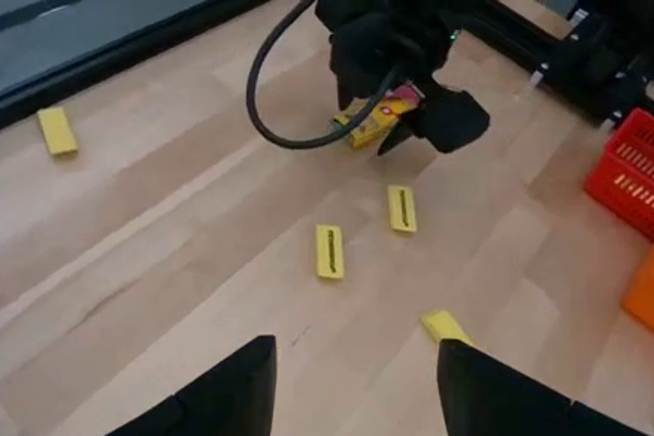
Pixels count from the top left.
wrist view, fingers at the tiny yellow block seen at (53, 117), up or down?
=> up
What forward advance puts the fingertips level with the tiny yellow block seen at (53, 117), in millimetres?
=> 355
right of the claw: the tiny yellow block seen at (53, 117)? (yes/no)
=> No
